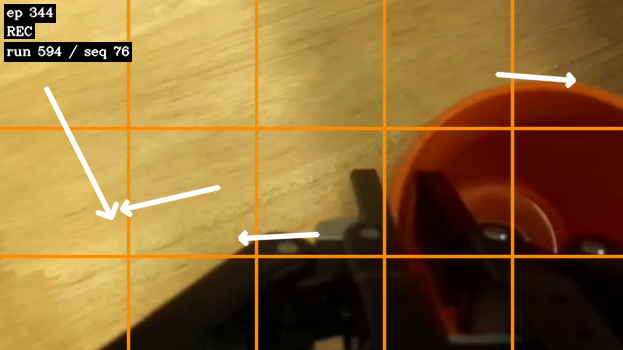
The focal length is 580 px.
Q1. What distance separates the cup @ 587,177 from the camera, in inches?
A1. 7.5

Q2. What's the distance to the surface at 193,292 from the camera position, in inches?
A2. 4.2

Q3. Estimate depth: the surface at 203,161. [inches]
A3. 9.0

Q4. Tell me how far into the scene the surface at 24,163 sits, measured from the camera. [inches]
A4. 9.0

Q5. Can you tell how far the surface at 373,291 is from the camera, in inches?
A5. 3.9

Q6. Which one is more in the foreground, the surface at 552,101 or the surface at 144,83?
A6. surface at 552,101

